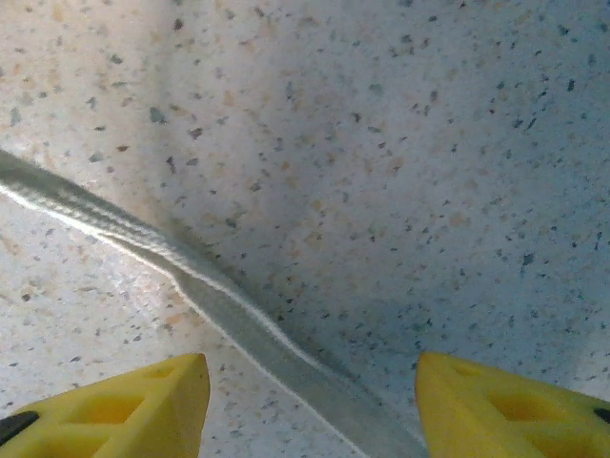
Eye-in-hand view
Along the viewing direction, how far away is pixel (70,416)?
Depth: 6.4 cm.
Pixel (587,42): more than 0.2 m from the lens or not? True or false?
False
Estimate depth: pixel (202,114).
Pixel (202,114) sits about 9.1 cm away.
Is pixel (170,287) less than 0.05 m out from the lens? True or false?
False
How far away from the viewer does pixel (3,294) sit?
9.9 cm or so.
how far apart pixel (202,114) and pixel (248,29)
Somewhere around 2.3 cm.
